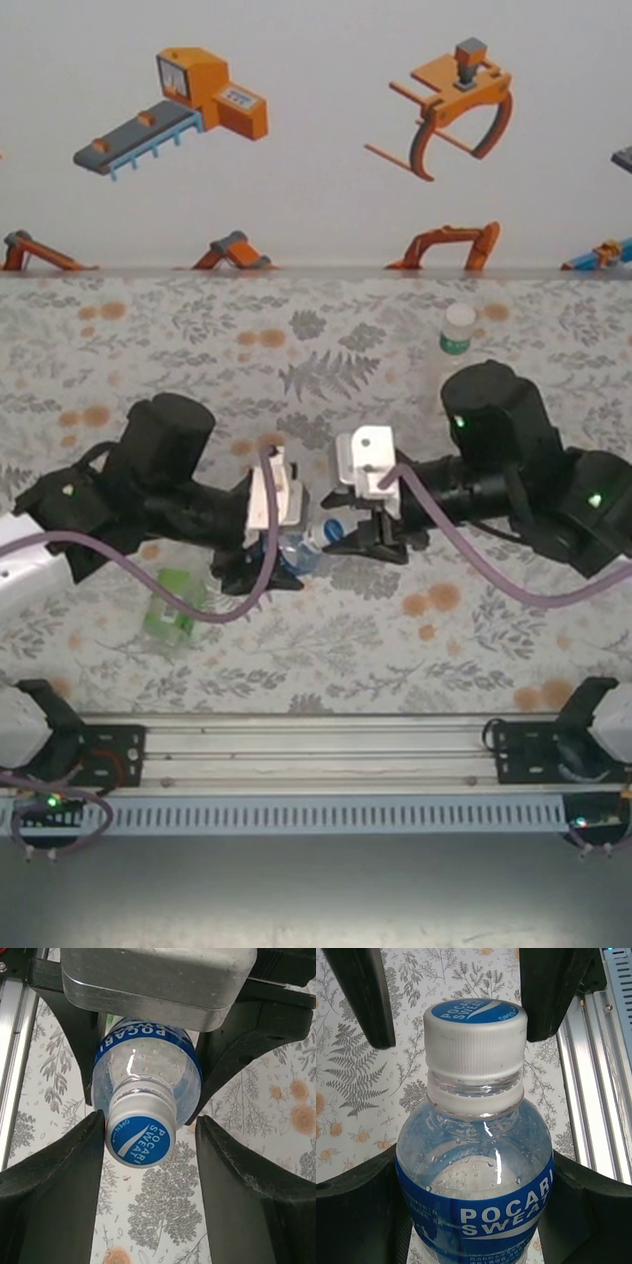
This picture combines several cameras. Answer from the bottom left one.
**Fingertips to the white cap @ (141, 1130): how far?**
9 mm.

